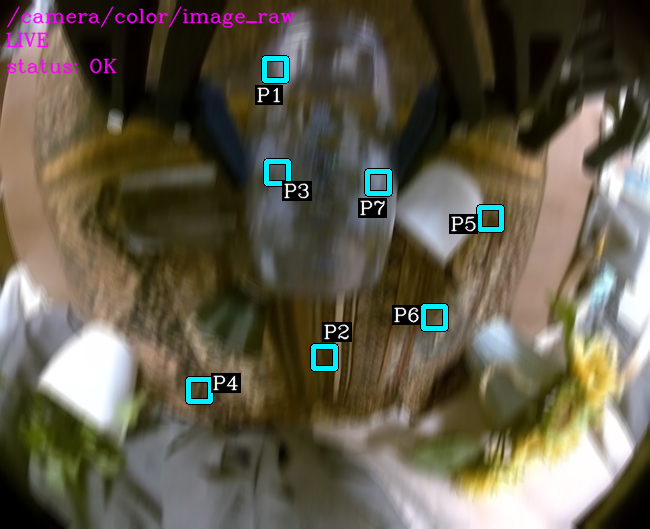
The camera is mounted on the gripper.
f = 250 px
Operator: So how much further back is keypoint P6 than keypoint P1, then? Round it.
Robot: ~0.20 m.
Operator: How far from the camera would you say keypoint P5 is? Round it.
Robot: ~0.22 m.
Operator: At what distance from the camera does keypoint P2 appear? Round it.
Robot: ~0.30 m.
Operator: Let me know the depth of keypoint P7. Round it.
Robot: ~0.10 m.
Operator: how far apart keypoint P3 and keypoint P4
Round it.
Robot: ~0.38 m.
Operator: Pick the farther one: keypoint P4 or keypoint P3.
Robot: Keypoint P4.
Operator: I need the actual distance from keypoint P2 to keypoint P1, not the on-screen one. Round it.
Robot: ~0.30 m.
